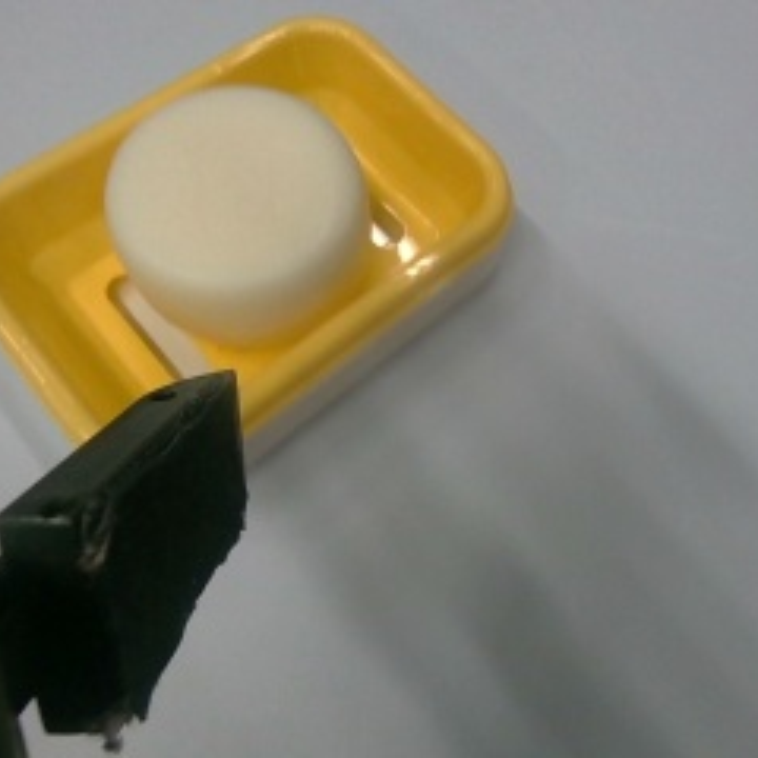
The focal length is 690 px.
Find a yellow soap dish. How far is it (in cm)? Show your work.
Position in the image: (96, 352)
Edges: (36, 386), (426, 91)
Size in pixels = √((426 − 36)² + (386 − 91)²) = 489 px
Physical size ≈ 12.7 cm
Depth = focal length × physical size / size in pixels = 690 × 12.7 / 489 = 17.9 cm
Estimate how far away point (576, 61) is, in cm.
25.4
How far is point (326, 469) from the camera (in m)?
0.192
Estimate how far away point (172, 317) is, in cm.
17.0
